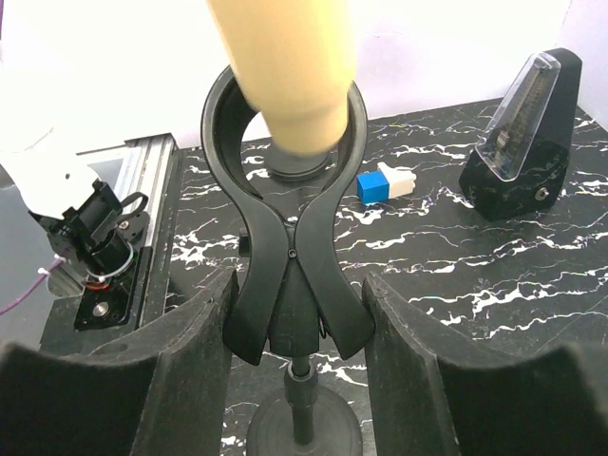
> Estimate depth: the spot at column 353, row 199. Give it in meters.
0.565 m
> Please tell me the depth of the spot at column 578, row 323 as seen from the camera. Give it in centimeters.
40.2 cm
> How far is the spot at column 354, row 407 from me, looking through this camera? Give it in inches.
14.8 in
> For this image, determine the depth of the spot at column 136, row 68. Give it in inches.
25.0 in
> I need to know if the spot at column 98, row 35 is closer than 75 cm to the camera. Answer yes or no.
yes
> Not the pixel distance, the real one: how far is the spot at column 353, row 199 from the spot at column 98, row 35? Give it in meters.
0.484 m
